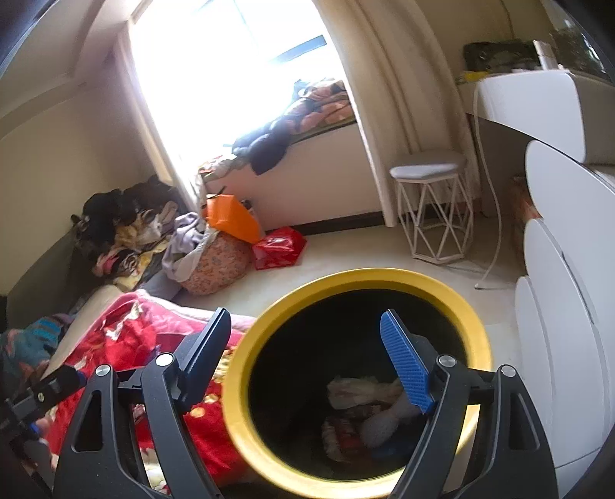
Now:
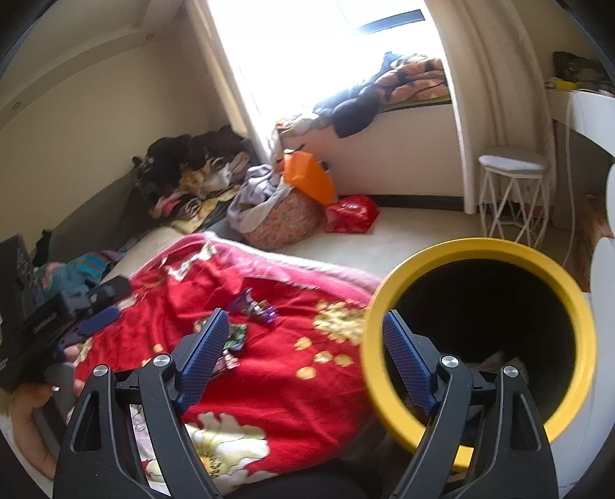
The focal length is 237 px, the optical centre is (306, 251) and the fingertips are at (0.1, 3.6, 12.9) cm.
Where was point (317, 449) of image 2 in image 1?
[215, 474]
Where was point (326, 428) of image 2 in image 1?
[219, 456]
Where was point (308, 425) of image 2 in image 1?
[204, 454]
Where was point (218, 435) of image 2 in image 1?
[148, 464]
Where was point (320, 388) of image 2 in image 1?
[209, 424]
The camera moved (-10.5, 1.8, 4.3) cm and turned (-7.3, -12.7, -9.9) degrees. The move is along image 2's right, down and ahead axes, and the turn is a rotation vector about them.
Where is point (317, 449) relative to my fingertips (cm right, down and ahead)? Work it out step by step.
Match in image 1: (215, 474)
Lens distortion: too large to triangulate
Depth ≈ 15.5 cm
Right of the camera ≈ 1.0 cm
Down from the camera ≈ 17.6 cm
Offset = (right, down, depth) - fingertips = (1.0, 17.6, 15.5) - (0.1, 3.6, 12.9) = (0.9, 14.0, 2.6) cm
Would closing now pinch that exact spot? no
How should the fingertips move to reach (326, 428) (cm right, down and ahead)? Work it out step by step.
Match in image 1: (219, 456)
Lens distortion: too large to triangulate
Depth ≈ 17.2 cm
Right of the camera ≈ 1.8 cm
Down from the camera ≈ 16.2 cm
Offset = (right, down, depth) - fingertips = (1.8, 16.2, 17.2) - (0.1, 3.6, 12.9) = (1.7, 12.6, 4.3) cm
Would closing now pinch that exact spot? no
